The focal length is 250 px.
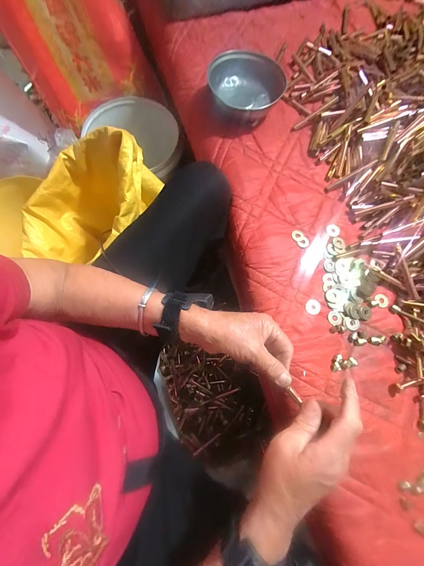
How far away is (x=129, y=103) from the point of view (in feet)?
2.483

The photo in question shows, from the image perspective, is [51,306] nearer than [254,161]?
Yes

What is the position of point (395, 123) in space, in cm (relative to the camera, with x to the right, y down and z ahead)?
(32.7, -28.4, 45.3)

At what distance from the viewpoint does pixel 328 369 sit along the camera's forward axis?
370mm

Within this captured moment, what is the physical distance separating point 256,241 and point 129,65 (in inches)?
26.12

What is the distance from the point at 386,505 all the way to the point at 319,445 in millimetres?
202

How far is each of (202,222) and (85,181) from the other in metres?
0.352

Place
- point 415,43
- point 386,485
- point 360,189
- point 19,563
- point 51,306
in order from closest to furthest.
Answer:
point 19,563 → point 51,306 → point 386,485 → point 360,189 → point 415,43

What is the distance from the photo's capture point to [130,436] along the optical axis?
11.88 inches

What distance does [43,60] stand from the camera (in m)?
0.715

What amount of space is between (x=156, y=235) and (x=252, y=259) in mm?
169

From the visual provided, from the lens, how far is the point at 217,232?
454 millimetres

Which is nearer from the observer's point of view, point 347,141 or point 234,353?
point 234,353

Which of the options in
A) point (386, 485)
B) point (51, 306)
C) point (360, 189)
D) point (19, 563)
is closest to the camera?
point (19, 563)

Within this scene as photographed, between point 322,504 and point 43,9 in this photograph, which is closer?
point 322,504

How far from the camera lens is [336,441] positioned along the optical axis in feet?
0.765

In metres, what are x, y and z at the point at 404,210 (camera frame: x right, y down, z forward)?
(0.325, -0.123, 0.428)

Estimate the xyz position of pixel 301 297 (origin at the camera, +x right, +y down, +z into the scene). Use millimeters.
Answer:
(142, 23, 403)

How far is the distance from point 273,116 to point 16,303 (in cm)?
52.9

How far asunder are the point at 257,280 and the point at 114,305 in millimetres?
218

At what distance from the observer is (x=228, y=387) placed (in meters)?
0.682

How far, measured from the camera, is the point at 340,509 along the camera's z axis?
0.328 meters

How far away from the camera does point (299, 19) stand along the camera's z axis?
605 mm
